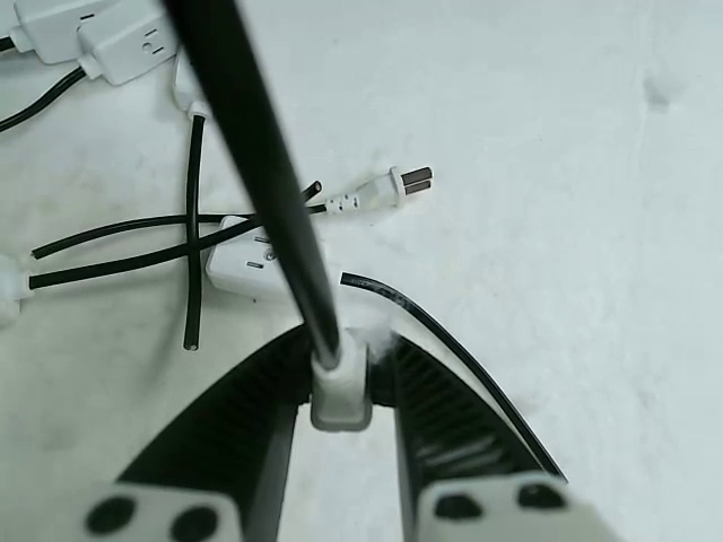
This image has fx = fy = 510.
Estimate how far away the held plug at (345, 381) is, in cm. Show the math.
True size ≈ 1.3 cm
Edge pixels: (312, 381), (366, 381)
Size in pixels = 366 − 312 = 54 px
Distance from the camera = focal length × true size ÷ size in pixels = 510 × 1.3 ÷ 54 = 12.3 cm
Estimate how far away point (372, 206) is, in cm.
24.6
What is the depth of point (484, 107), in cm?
27.6
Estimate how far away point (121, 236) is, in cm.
22.9
